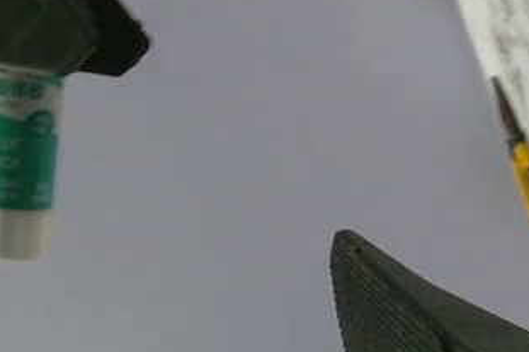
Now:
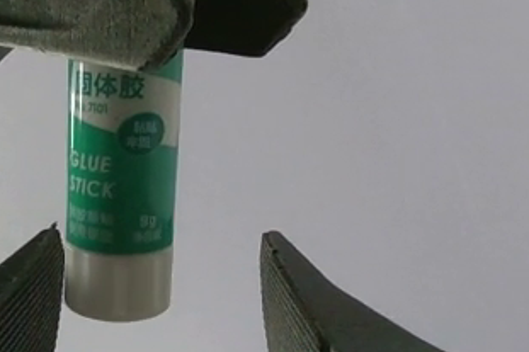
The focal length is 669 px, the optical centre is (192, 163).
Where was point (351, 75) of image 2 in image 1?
[221, 152]
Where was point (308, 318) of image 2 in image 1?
on the gripper
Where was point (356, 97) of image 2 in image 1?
[225, 172]
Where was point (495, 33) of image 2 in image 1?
[348, 119]
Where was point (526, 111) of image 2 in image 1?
[374, 190]
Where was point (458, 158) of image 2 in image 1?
[316, 232]
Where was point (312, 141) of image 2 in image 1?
[184, 213]
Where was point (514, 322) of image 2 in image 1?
out of view
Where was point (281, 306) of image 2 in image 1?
on the gripper
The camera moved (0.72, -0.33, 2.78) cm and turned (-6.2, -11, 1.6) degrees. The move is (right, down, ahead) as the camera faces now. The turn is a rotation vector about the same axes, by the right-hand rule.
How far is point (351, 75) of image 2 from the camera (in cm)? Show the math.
Same point in image 1: (221, 152)
Lens distortion: small
With the camera's turn undone = (221, 152) rotated by (6.2, 11, -1.6) degrees = (352, 75)
Parallax in x = 352 - 351 = 1 px, too small to triangulate
Depth by eye: about 73.9 cm
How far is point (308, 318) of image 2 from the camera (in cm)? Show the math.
Same point in image 1: it moves with the camera, so can't triangulate
Depth by eye: about 9.4 cm
